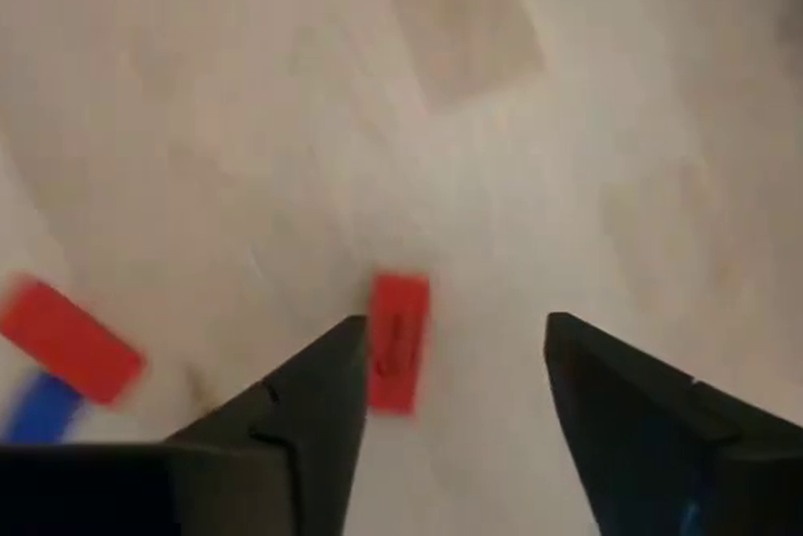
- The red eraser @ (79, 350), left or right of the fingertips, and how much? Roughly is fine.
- 12 cm left
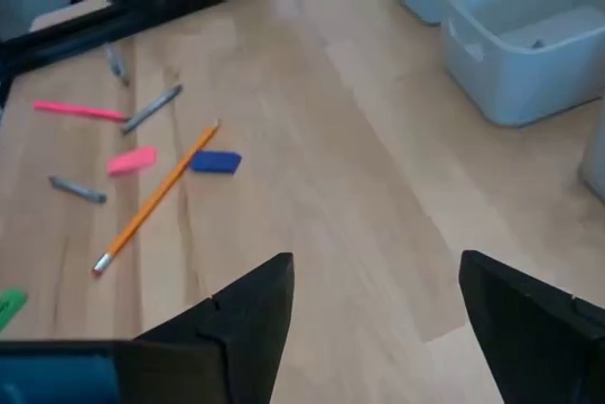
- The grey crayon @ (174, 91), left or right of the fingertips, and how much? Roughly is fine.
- 21 cm left
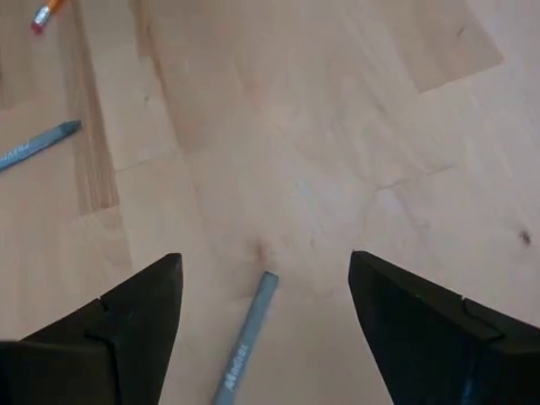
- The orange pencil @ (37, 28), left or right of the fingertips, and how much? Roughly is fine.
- 16 cm left
